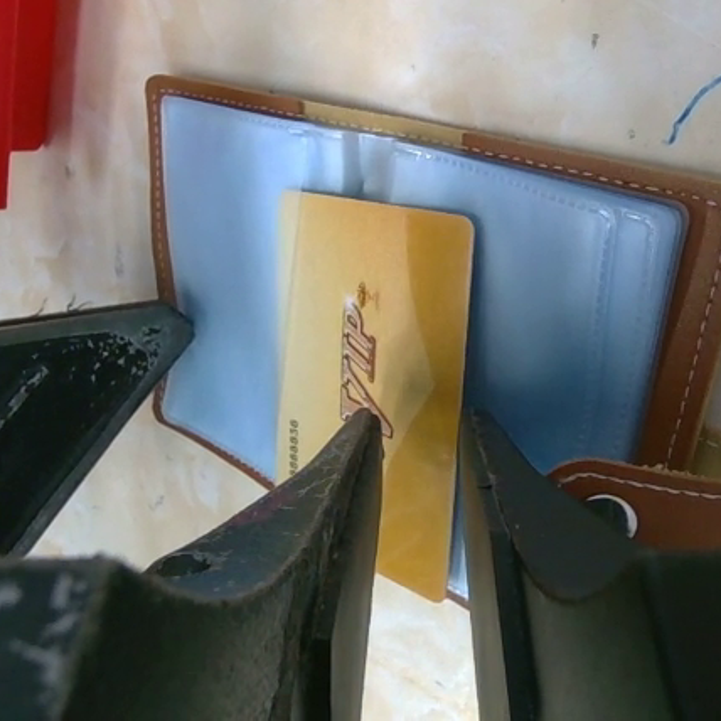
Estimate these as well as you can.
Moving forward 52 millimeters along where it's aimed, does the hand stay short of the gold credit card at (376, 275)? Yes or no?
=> No
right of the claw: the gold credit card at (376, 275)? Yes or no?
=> No
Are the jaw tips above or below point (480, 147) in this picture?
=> Below
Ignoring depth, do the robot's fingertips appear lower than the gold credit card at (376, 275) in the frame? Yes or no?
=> Yes
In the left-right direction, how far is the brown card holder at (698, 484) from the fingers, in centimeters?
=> Right: 4.4 centimeters
